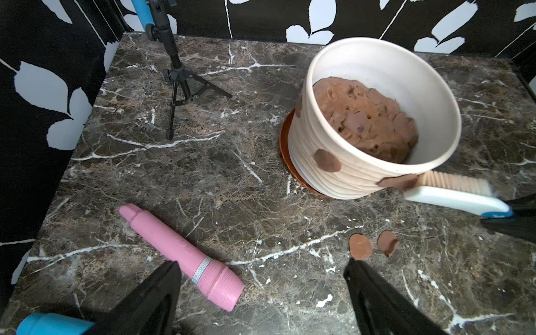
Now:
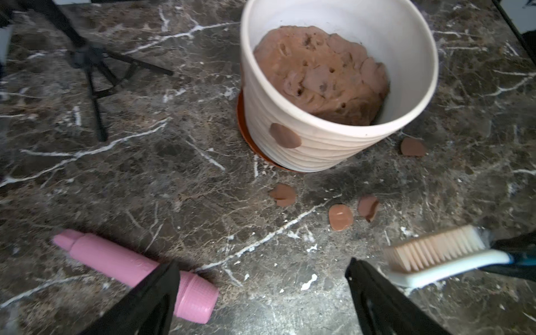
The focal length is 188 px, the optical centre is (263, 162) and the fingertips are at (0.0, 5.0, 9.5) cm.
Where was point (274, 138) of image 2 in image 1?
[316, 162]
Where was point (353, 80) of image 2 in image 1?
[386, 127]
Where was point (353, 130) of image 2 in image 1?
[387, 165]
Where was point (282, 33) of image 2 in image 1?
[330, 82]
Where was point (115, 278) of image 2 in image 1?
[160, 253]
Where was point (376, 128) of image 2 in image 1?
[406, 167]
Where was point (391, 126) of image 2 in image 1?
[419, 168]
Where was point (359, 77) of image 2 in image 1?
[392, 126]
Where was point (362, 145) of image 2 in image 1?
[393, 179]
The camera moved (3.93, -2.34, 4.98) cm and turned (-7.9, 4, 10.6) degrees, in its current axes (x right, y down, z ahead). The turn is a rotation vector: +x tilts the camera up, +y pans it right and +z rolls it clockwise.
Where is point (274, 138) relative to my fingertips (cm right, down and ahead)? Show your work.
In image 1: (316, 162)
Lens distortion: small
Without the rotation = (316, 162) rotated by (7.9, -4, -10.6) degrees = (299, 128)
Parallax in x = 299 - 274 = 25 px
Pixels from centre = 299 - 263 = 36 px
Depth = (focal length * move right - pixels from centre * move ahead) / parallax = (188 * 3.93 - 36 * 4.98) / 25 = (738.84 - 179.28) / 25 = 559.56 / 25 = 22.4 cm
Right of the camera ~ 1.4 cm
Down from the camera ~ -2.6 cm
From the fingertips = (right, down, depth) - fingertips = (1.4, -2.6, 22.4) - (0.0, 5.0, 9.5) = (1.4, -7.6, 12.9) cm
Is that point where the fingertips would close? no
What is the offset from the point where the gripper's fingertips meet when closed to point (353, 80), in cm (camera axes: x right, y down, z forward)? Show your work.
In image 1: (386, 127)
Lens distortion: small
Without the rotation = (386, 127) rotated by (7.9, -4, -10.6) degrees = (362, 80)
Parallax in x = 362 - 353 = 9 px, too small to triangulate
Depth by eye ~ 24.8 cm
Right of the camera ~ 11.8 cm
Down from the camera ~ -10.1 cm
From the fingertips = (right, down, depth) - fingertips = (11.8, -10.1, 24.8) - (0.0, 5.0, 9.5) = (11.8, -15.1, 15.3) cm
Is that point where the fingertips would close? no
